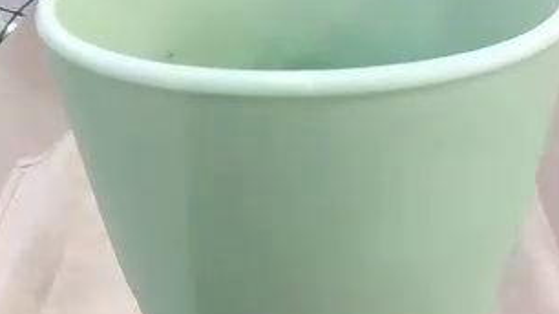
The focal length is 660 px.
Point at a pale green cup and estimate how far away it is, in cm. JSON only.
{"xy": [311, 92], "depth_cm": 6.1}
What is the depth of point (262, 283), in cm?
7.8
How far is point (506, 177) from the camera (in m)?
0.077
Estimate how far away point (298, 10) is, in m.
0.119
